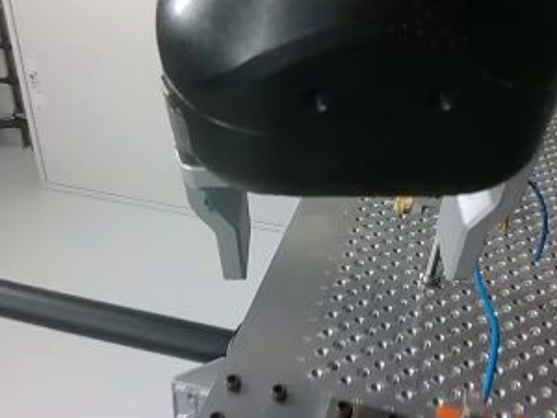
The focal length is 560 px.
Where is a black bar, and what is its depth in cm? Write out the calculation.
Position in the image: (62, 311)
Opposite edges: (61, 329), (68, 297)
Size in pixels = sqrt((68 - 61)^2 + (329 - 297)^2) = 33 px
True size ≈ 2.6 cm
Distance from the camera = focal length * true size / size in pixels = 560 * 2.6 / 33 = 44.1 cm
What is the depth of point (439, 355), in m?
0.405
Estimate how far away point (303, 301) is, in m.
0.439
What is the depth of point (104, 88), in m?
1.585
